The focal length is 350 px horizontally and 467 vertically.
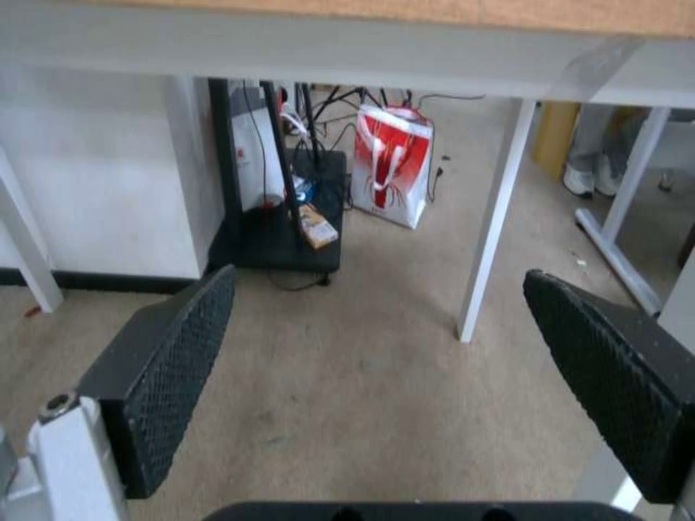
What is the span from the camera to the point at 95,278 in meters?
1.06

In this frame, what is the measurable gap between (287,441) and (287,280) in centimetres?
45.3

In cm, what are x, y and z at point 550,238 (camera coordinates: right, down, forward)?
(81.3, -7.1, 139.8)

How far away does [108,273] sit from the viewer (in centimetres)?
106.2

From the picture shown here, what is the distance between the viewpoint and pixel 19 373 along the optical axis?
88.7 centimetres

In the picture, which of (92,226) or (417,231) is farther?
(417,231)

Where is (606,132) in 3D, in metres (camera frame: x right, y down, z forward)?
(1.170, -0.441, 1.569)

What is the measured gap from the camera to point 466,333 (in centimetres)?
98.9

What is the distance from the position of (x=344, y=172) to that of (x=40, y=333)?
109.1 centimetres

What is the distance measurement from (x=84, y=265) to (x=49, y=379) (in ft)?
0.91

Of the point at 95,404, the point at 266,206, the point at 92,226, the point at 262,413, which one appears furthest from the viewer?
the point at 266,206

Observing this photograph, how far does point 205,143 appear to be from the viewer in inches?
41.86

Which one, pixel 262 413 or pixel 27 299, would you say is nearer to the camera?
pixel 262 413

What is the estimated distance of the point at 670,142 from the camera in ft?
3.81

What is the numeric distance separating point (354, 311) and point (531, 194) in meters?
1.07

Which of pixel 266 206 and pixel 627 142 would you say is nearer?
pixel 266 206

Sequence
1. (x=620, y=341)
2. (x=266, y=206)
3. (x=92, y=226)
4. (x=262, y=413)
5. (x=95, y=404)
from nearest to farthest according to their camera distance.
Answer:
(x=95, y=404)
(x=620, y=341)
(x=262, y=413)
(x=92, y=226)
(x=266, y=206)

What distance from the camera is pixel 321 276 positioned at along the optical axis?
1183 mm

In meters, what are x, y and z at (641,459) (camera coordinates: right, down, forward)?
(0.064, 0.033, 0.076)

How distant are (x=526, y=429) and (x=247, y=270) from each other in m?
0.89

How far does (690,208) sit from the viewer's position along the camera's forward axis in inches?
64.05

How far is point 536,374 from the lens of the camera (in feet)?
3.09

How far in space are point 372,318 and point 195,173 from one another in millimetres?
611
